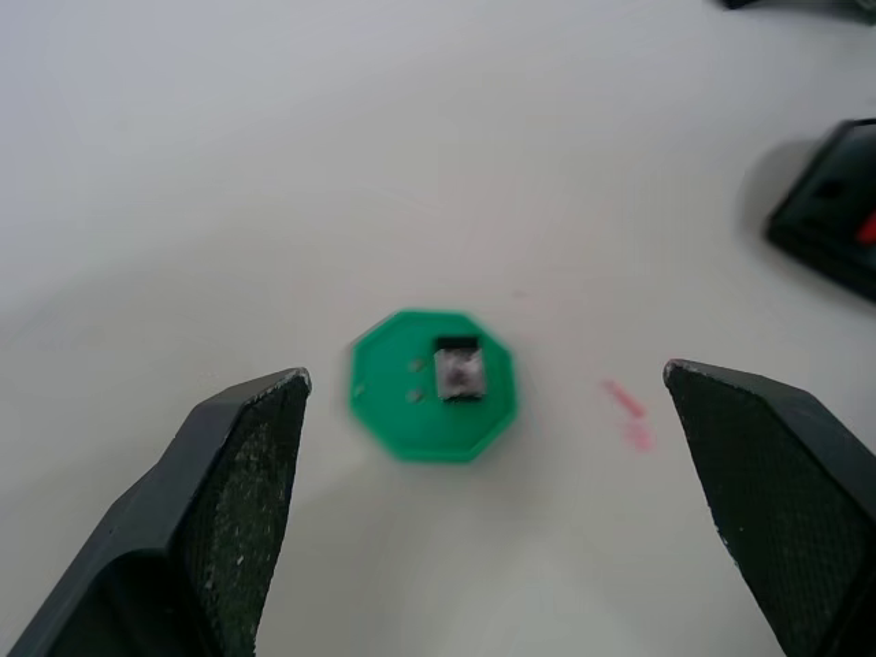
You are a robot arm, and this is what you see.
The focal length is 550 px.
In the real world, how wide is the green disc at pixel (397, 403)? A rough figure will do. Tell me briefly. In reality, the green disc at pixel (397, 403) is 45 millimetres wide.
